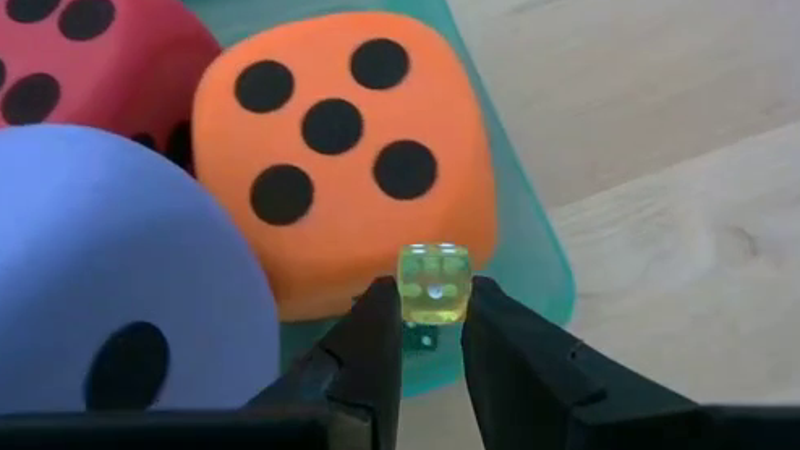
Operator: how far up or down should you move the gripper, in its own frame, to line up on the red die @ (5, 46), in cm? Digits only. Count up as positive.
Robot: 4.7
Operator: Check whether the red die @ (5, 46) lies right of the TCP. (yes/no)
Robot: no
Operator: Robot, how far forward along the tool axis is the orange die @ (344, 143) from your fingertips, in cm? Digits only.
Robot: 3.9
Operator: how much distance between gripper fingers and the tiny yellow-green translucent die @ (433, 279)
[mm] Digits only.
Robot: 7
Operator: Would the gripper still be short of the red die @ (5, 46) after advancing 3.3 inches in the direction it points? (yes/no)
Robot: no
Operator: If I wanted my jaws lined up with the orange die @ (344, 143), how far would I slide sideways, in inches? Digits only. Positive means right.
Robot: -0.8
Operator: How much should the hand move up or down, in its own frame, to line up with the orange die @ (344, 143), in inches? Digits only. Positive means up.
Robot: 0.9
